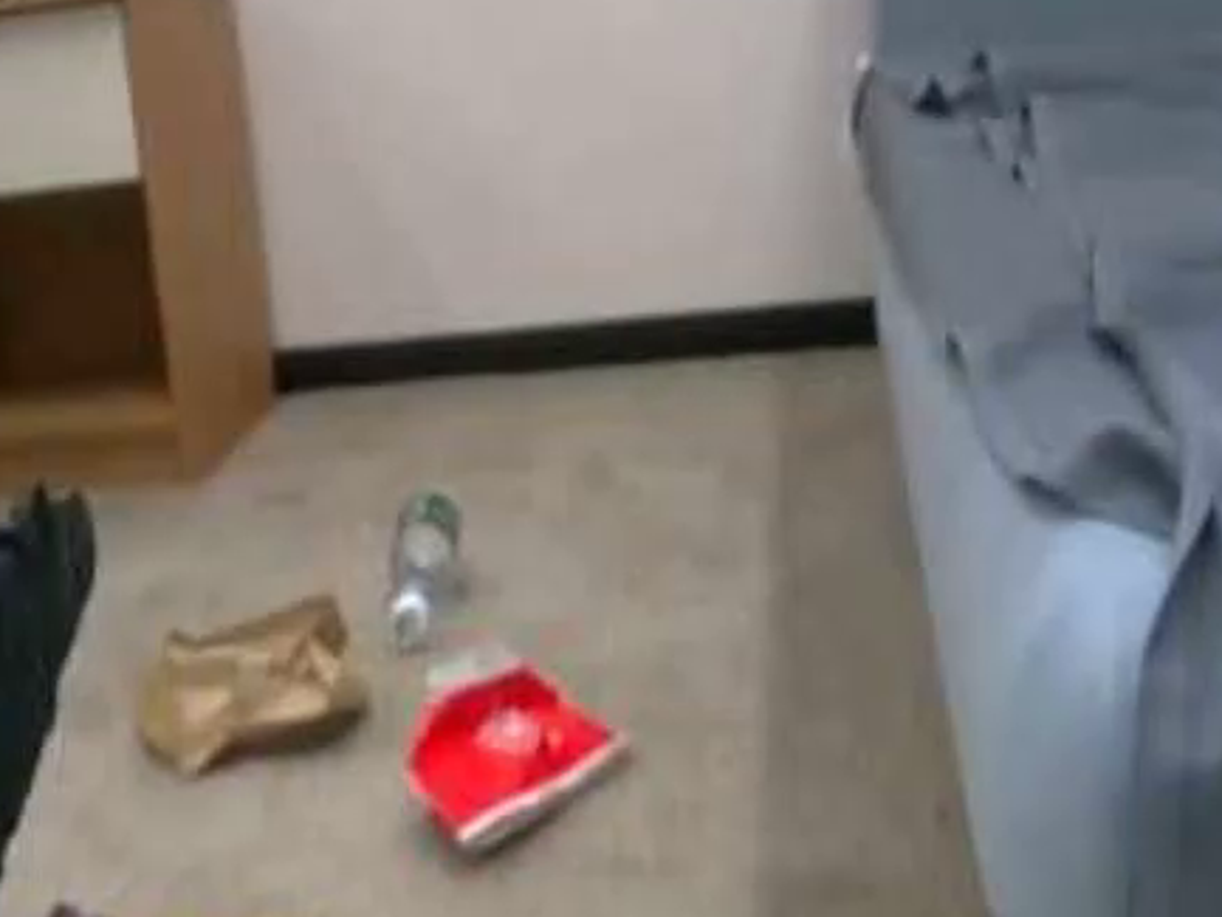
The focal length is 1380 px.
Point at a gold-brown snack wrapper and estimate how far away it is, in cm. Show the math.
Position in the image: (272, 681)
Edges: (138, 716), (349, 662)
Size in pixels = √((349 − 138)² + (716 − 662)²) = 218 px
Real size ≈ 16.9 cm
Depth = focal length × real size / size in pixels = 1380 × 16.9 / 218 = 107.0 cm
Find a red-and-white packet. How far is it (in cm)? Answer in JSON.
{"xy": [506, 746], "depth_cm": 94.5}
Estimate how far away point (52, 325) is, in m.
1.926
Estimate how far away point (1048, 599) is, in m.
0.361
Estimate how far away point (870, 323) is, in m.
1.788
